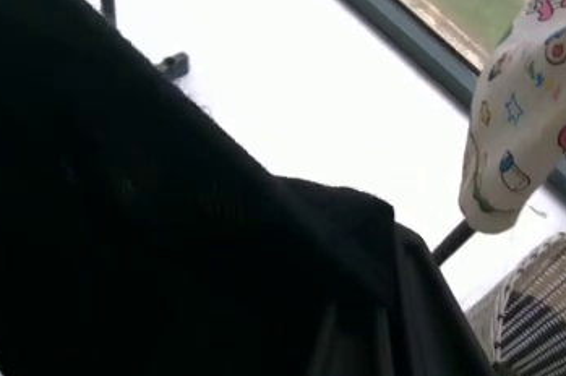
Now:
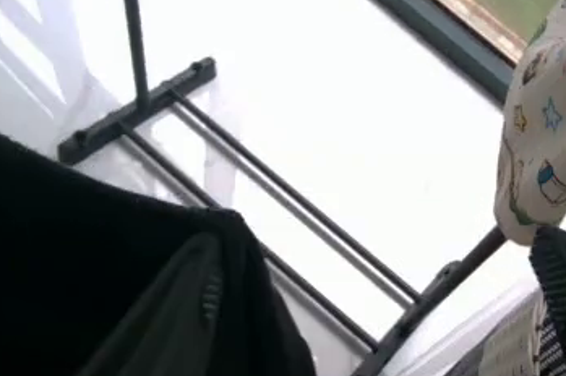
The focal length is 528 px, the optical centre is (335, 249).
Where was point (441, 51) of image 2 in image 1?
[412, 59]
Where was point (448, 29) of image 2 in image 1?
[419, 39]
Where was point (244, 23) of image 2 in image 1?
[219, 22]
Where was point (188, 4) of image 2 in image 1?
[164, 0]
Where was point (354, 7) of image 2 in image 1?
[328, 12]
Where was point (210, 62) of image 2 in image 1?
[183, 57]
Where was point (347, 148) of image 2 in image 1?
[319, 148]
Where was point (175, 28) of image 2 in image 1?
[151, 23]
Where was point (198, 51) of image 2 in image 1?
[173, 47]
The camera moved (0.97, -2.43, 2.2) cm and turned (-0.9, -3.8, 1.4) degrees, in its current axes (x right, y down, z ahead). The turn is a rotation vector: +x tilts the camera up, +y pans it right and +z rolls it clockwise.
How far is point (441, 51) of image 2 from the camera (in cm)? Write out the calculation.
Match in image 1: (412, 59)
Lens distortion: small
Corrected for the turn = (412, 59) rotated by (0.9, 3.8, -1.4) degrees = (444, 45)
Shift in y = 45 - 51 = -6 px, too small to triangulate
Estimated depth ≈ 143.1 cm
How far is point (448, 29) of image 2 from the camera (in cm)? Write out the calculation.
Match in image 1: (419, 39)
Lens distortion: small
Corrected for the turn = (419, 39) rotated by (0.9, 3.8, -1.4) degrees = (451, 24)
Shift in y = 24 - 29 = -5 px, too small to triangulate
Estimated depth ≈ 141.4 cm
